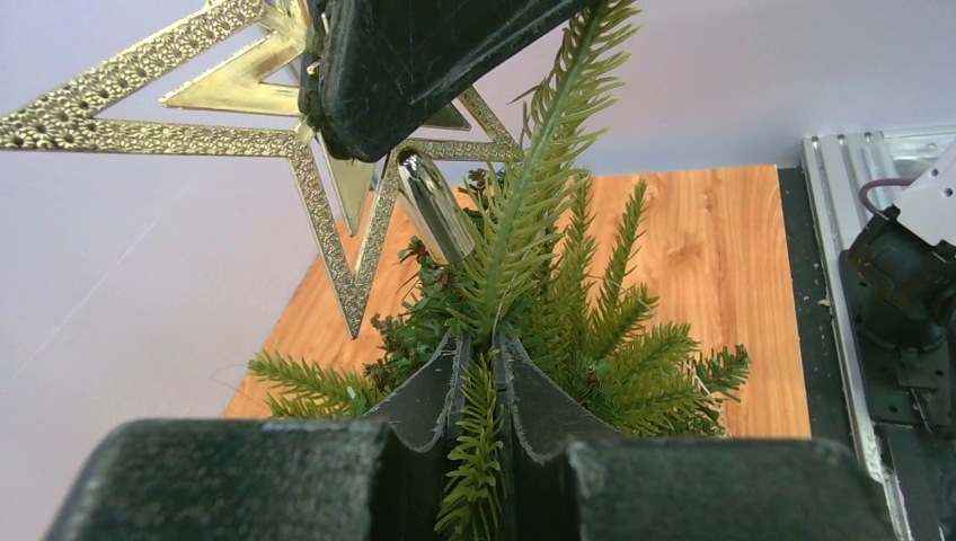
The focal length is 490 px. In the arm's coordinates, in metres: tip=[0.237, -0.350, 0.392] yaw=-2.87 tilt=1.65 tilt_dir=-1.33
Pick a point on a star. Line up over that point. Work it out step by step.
Star: at (54, 124)
Going straight down, the gripper lands at: (482, 332)
Offset right in the picture ~ -0.018 m
Offset up in the picture ~ -0.036 m (as if seen from straight overhead; perspective puts the point's pixel above the landing spot)
Picture right, in the arm's axes = (cos(yaw), sin(yaw)) = (cos(-2.87), sin(-2.87)) = (-0.963, -0.268)
Picture up, in the arm's axes = (-sin(yaw), cos(yaw)) = (0.268, -0.963)
Move = offset right * picture right + offset up * picture up = -0.018 * (-0.963, -0.268) + (-0.036) * (0.268, -0.963) = (0.008, 0.039) m
Goal = tip + move = (0.237, -0.350) + (0.008, 0.039) = (0.245, -0.311) m
Length of the move = sqrt(0.008**2 + 0.039**2) = 0.040 m
Lined up to begin with (within 0.02 m)? 0.040 >= 0.02, so no
